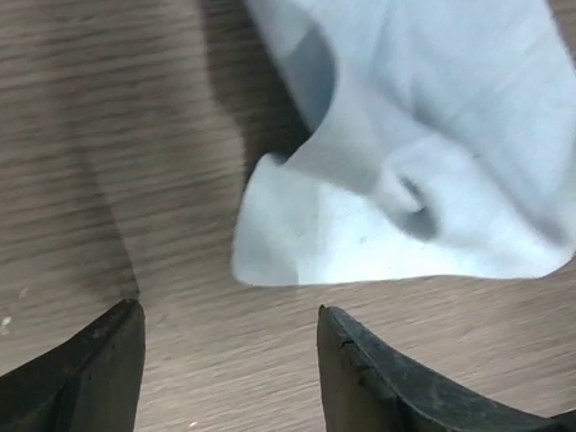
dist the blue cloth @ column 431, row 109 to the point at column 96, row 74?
It comes to 0.082 metres.

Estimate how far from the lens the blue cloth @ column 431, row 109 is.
The camera is 0.146 metres from the blue cloth @ column 431, row 109.

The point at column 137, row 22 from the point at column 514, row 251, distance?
I get 0.118 metres.

